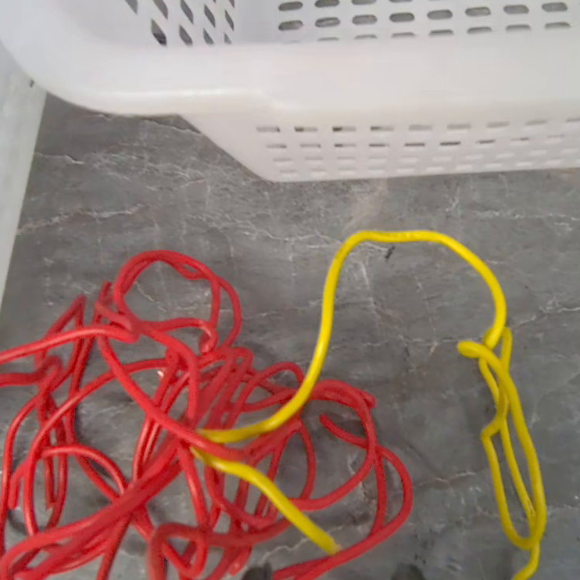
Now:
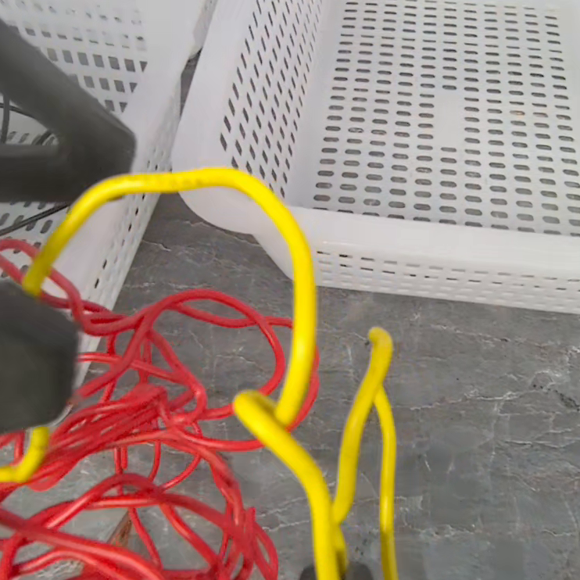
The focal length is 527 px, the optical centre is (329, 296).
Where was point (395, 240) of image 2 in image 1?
[443, 81]
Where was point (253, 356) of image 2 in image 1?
[227, 301]
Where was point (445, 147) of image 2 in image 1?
out of view
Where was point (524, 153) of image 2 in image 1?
out of view
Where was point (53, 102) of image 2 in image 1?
moved
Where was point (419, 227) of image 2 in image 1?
[488, 47]
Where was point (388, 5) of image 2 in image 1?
out of view
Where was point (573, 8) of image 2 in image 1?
out of view
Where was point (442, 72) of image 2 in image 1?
out of view
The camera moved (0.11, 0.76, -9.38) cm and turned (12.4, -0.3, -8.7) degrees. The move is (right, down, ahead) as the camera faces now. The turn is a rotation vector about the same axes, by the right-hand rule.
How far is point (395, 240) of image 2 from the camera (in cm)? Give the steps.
Same point in image 1: (443, 81)
Lens distortion: small, but non-square pixels can throw off triangulation
Depth ≈ 19.7 cm
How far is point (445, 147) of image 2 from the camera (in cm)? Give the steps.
Same point in image 1: out of view, so can't triangulate
Depth ≈ 35.1 cm
